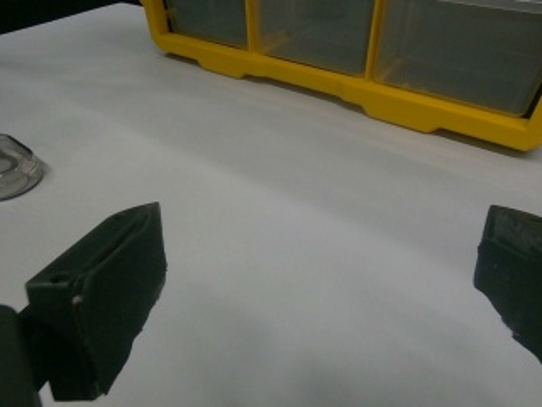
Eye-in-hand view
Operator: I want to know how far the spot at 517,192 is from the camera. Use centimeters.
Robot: Roughly 22.7 cm.
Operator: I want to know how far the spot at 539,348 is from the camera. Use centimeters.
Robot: Roughly 7.2 cm.
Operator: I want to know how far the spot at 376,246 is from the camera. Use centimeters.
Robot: Roughly 20.0 cm.
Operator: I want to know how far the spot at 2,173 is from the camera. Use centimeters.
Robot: Roughly 23.3 cm.
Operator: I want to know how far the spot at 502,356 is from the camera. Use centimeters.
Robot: Roughly 15.2 cm.
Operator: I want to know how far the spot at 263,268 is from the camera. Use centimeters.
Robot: Roughly 19.3 cm.
